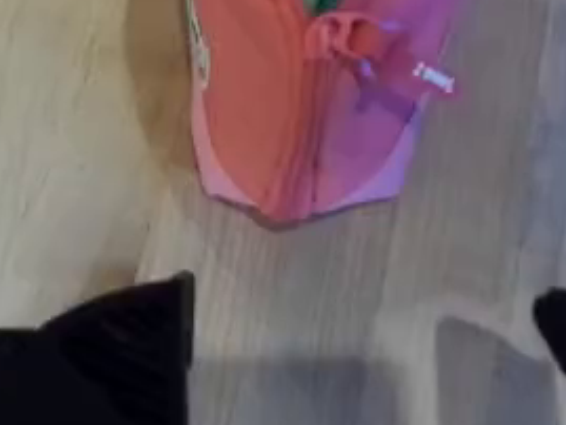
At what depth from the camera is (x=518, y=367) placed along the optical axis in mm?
293

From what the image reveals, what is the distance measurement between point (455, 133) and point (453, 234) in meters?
0.041

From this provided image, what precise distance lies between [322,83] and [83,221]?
113mm

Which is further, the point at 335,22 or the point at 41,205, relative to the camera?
the point at 41,205

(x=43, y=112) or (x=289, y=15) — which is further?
(x=43, y=112)

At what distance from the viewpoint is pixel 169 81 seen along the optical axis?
1.006 feet

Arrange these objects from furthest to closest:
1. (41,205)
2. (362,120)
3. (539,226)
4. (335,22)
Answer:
1. (539,226)
2. (41,205)
3. (362,120)
4. (335,22)

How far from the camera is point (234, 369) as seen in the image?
0.278 metres

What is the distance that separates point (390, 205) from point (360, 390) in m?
0.072

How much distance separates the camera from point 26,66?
301 millimetres

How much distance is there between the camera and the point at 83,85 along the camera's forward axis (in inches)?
11.87

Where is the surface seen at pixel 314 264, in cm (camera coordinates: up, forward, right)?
(-2.0, 29.4, 1.2)

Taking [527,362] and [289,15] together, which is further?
[527,362]

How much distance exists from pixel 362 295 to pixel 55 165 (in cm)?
12.8

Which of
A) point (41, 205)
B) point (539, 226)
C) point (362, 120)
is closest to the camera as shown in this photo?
point (362, 120)

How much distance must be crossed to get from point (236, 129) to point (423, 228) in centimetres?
8.7

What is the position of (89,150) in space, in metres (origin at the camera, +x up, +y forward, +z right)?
(0.024, 0.294, -0.076)

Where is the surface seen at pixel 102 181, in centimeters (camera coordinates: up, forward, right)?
(1.2, 29.2, -7.0)

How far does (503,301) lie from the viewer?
0.299 meters

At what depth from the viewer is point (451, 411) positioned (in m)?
0.285

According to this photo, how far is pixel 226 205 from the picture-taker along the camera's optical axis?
295 millimetres

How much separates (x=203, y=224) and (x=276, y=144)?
0.191ft

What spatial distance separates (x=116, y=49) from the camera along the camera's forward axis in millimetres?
308
